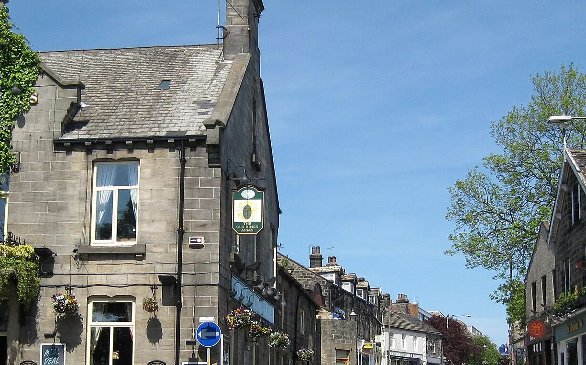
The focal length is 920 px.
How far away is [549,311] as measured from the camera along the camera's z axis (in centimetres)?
4236

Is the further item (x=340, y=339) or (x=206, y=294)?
(x=340, y=339)

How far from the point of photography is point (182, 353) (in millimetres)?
21962

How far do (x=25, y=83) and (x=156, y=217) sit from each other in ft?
16.9

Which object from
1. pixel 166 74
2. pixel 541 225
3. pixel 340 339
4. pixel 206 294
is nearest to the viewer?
pixel 206 294

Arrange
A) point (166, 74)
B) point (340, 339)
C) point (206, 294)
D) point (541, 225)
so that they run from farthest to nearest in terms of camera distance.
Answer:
1. point (340, 339)
2. point (541, 225)
3. point (166, 74)
4. point (206, 294)

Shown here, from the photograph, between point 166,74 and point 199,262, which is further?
point 166,74

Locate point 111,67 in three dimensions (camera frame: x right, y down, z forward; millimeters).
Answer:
(-5481, -3461, 27696)

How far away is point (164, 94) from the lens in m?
25.4

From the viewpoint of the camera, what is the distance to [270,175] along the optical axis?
3194 cm

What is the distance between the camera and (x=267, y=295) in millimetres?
29362

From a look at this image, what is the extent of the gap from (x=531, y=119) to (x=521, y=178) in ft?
10.7

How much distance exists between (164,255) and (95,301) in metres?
2.06

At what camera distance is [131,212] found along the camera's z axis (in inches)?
906

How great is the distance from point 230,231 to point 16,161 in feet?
19.2

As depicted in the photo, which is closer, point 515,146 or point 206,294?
point 206,294

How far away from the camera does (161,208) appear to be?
2280 cm

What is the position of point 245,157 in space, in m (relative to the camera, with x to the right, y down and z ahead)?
(-1.41, -0.72, 26.89)

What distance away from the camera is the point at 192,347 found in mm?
21969

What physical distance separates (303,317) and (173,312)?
768 inches

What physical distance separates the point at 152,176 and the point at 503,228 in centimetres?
3202

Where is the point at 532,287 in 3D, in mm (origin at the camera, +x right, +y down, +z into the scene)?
(12436, 5440, 47787)

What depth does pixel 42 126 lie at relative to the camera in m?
23.8
